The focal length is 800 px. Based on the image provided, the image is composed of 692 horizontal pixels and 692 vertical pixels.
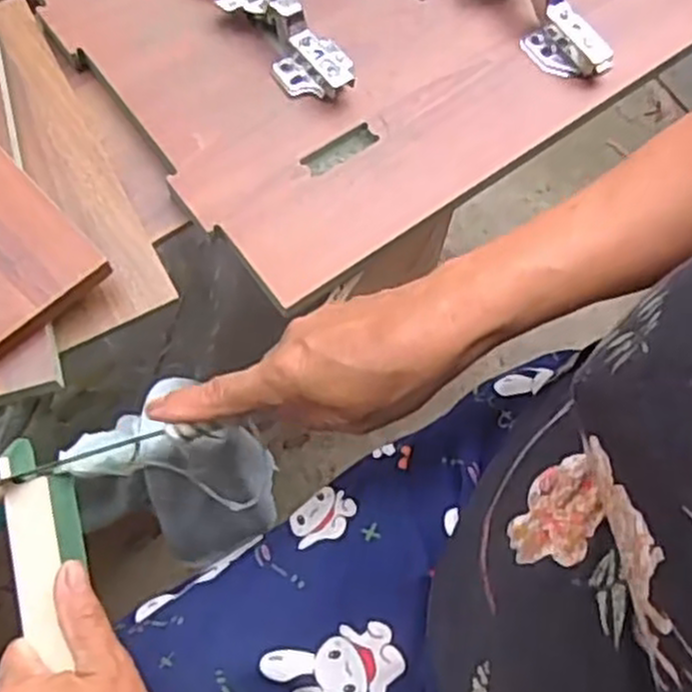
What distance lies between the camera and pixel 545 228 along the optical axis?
0.378 meters

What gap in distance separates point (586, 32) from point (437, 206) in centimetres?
16.7

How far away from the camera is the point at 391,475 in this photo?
18.07 inches

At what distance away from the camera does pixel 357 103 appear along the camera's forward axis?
522mm

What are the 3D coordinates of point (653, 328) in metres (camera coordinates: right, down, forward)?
(0.104, -0.007, 0.269)

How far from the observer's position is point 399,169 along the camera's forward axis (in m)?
0.511

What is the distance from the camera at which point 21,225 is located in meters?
0.452

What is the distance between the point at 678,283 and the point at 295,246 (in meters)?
0.260

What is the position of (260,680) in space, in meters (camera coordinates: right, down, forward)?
(-0.044, 0.169, 0.416)

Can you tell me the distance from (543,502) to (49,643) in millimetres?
254

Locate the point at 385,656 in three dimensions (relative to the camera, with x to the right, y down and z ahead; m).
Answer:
(0.020, 0.157, 0.415)

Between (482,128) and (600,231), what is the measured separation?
187 millimetres

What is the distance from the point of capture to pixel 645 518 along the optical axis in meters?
0.255

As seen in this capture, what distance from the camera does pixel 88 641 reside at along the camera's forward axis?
0.390 metres

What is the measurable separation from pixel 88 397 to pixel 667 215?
68.6 centimetres

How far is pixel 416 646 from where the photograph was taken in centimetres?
41.2

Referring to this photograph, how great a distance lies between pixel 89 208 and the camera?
494 millimetres

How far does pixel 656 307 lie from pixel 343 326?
153mm
